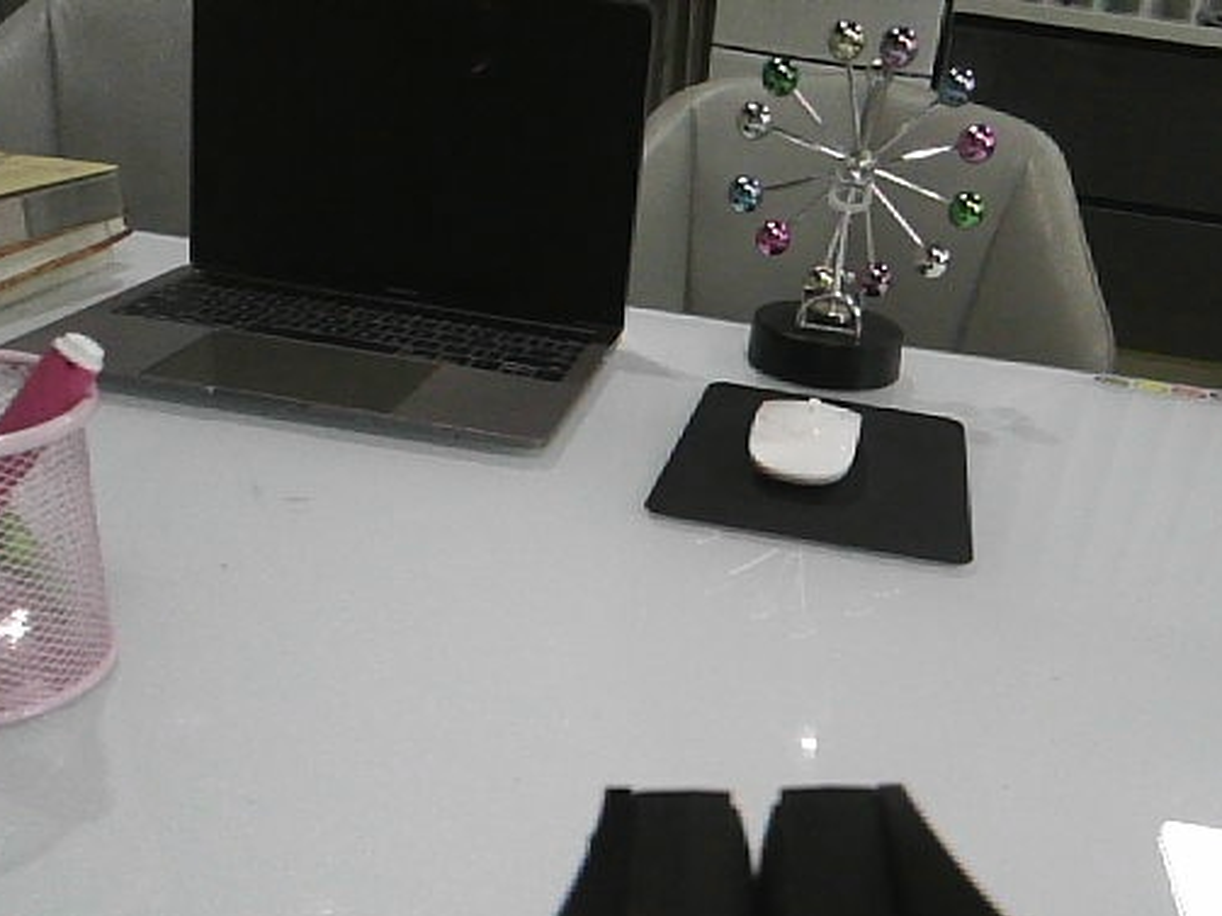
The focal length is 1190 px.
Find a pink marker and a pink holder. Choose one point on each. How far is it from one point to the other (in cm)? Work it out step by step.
Pink marker: at (42, 387), depth ≈ 37.7 cm
Pink holder: at (27, 557), depth ≈ 37.6 cm
Gap in the image plane ≈ 5.3 cm
Depth gap = 37.7 - 37.6 = 0.1 cm
Total distance = √(gap in the image plane² + depth gap²) = √(5.3² + 0.1²) = 5.3 cm
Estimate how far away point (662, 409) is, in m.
0.718
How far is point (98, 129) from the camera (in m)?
1.151
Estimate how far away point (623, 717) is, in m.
0.437
